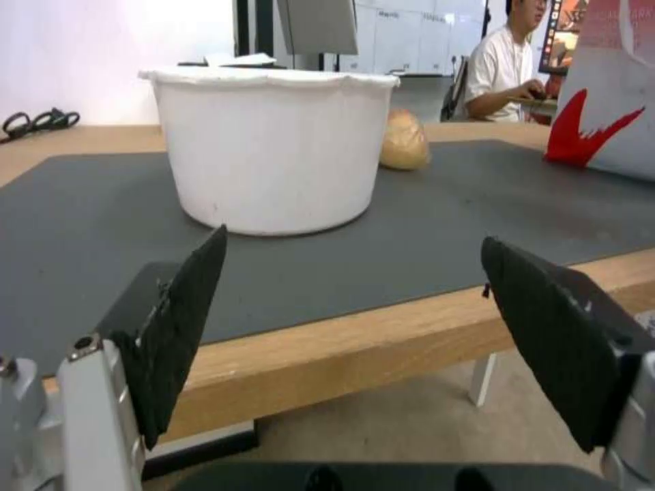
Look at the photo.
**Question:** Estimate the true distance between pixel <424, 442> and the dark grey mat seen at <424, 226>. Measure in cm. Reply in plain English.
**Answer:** The dark grey mat seen at <424, 226> lies at a distance from pixel <424, 442> of about 96.5 centimeters.

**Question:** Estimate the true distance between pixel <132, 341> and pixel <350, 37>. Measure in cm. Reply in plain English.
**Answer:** Pixel <350, 37> lies at a distance from pixel <132, 341> of about 184.4 centimeters.

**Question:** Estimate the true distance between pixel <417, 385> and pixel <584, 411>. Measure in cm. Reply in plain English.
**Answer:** Pixel <584, 411> lies at a distance from pixel <417, 385> of about 130.1 centimeters.

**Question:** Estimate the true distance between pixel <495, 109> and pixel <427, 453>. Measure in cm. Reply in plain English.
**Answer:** Pixel <427, 453> lies at a distance from pixel <495, 109> of about 154.6 centimeters.

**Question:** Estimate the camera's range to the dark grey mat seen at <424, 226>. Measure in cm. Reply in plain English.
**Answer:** The depth of the dark grey mat seen at <424, 226> is 30.7 centimeters.

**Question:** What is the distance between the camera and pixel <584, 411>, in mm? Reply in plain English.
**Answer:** In this image, the depth of pixel <584, 411> is roughly 79 millimeters.

